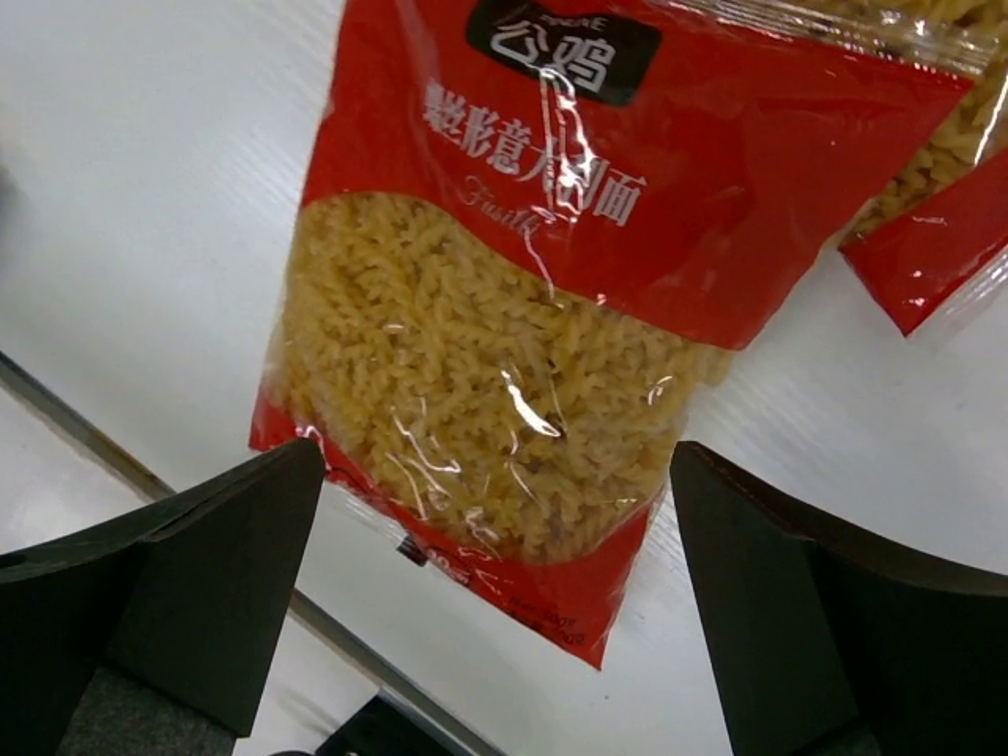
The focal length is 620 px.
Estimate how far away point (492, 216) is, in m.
0.175
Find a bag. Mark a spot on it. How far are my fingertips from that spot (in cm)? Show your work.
Where the fingertips would meet: at (493, 453), depth: about 14.9 cm
Bag: at (564, 203), depth: about 16.4 cm
Forward = object depth - fingertip depth = 16.4 - 14.9 = 1.5 cm
Right of the fingertips: about 1.8 cm
Down from the fingertips: about -6.4 cm
Straight-line distance = sqrt(forward^2 + right^2 + down^2) = sqrt(1.5^2 + 1.8^2 + (-6.4)^2) = 6.8 cm
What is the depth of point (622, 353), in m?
0.182
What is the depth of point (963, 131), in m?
0.159
